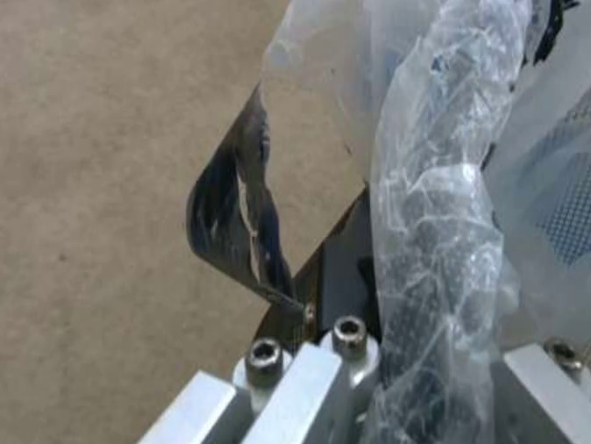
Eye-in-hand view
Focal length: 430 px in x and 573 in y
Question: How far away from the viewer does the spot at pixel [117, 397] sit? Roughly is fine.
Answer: 17 inches

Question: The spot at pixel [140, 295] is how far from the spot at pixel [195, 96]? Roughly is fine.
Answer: 9 inches

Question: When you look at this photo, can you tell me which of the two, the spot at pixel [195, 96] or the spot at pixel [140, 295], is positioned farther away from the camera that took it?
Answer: The spot at pixel [195, 96]

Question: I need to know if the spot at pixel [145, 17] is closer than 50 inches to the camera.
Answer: Yep

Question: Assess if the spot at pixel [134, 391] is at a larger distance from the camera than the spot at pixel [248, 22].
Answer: Nope

